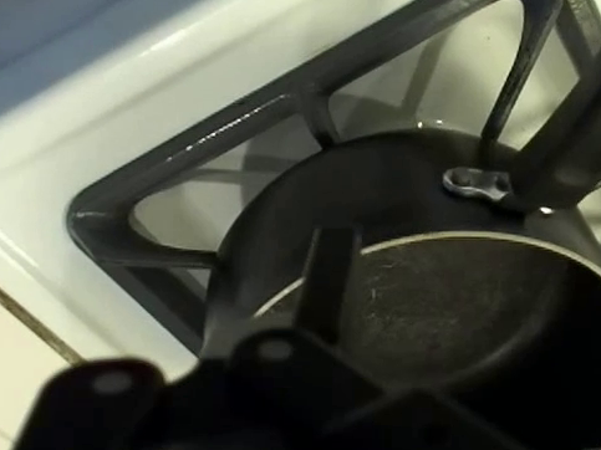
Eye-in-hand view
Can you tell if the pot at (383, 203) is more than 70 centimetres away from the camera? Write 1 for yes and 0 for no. 0
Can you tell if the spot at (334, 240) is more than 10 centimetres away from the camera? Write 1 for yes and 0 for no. 1
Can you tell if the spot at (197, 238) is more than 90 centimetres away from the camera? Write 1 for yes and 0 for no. 0
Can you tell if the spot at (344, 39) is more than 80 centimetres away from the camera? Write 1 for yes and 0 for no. 0
